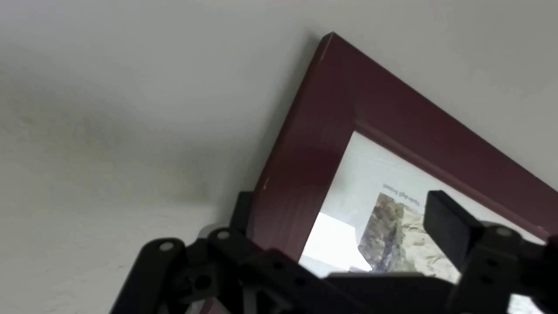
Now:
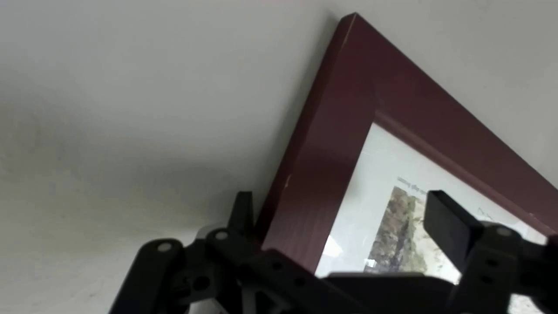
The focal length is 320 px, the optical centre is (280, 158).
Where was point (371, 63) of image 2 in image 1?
[350, 76]
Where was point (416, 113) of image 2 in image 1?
[399, 123]
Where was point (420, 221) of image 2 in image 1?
[409, 228]
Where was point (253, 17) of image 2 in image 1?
[239, 38]
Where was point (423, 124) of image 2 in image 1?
[408, 134]
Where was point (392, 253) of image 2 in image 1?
[379, 257]
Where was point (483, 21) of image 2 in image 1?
[473, 36]
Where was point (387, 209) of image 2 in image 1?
[372, 215]
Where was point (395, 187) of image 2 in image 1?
[380, 194]
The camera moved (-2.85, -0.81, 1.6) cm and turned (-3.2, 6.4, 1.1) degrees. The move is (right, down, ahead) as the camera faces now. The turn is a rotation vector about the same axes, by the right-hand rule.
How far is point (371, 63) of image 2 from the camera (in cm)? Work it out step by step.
In image 1: (350, 76)
Lens distortion: small
Without the rotation = (350, 76) rotated by (3.2, -6.4, -1.1) degrees = (312, 57)
Disparity in x = 312 - 371 = -59 px
Pixels from centre = 312 - 280 = 32 px
Depth = (focal length * move right - pixels from centre * move ahead) / disparity = (320 * (-2.85) - 32 * 1.6) / (-59) = (-912 - 51.2) / (-59) = -963.2 / (-59) = 16.3 cm
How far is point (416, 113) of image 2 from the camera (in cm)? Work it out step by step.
In image 1: (399, 123)
Lens distortion: small
Without the rotation = (399, 123) rotated by (3.2, -6.4, -1.1) degrees = (360, 104)
Disparity in x = 360 - 416 = -56 px
Pixels from centre = 360 - 280 = 80 px
Depth = (focal length * move right - pixels from centre * move ahead) / disparity = (320 * (-2.85) - 80 * 1.6) / (-56) = (-912 - 128) / (-56) = -1040 / (-56) = 18.6 cm
